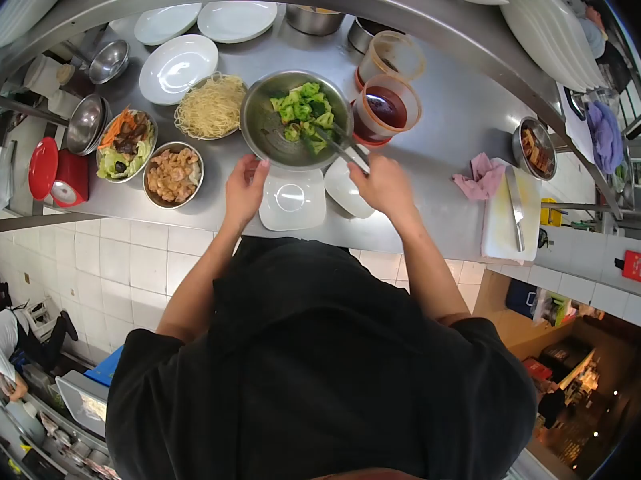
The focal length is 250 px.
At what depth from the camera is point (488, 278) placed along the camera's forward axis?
1.85 meters

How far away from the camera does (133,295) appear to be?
130.3 cm

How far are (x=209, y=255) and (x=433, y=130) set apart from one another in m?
0.69

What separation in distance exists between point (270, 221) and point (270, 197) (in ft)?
0.18

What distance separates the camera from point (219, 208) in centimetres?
54.7

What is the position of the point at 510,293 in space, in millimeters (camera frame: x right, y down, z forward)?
(1913, 552, 1888)

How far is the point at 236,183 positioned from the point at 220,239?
4.15 inches

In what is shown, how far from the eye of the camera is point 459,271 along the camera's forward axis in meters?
1.73

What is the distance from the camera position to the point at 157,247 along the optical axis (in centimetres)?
131.3

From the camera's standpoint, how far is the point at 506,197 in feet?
2.29

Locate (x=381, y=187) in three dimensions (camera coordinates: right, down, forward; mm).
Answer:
(96, -81, 371)

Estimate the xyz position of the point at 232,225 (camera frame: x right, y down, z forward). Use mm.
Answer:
(-156, -26, 420)

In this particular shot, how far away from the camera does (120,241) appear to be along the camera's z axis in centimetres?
125.4

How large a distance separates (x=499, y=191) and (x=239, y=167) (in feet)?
2.73

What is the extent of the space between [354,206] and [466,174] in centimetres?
44.2

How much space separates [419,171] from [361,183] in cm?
34.6

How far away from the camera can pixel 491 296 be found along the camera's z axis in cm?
193.1

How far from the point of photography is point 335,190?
559 mm
